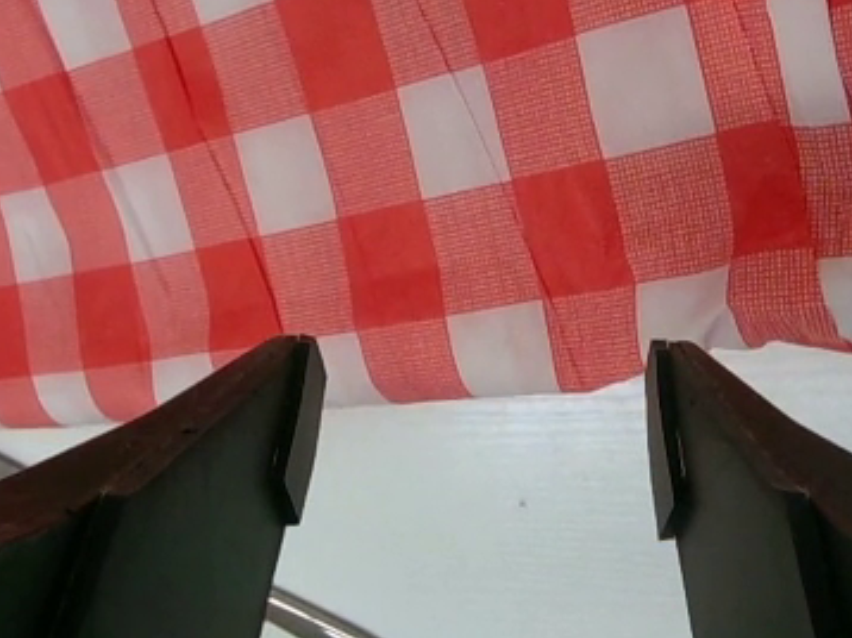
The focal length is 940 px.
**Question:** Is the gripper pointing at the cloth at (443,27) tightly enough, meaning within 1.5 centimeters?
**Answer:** No

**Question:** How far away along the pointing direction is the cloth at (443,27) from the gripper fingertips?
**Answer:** 12.1 centimeters

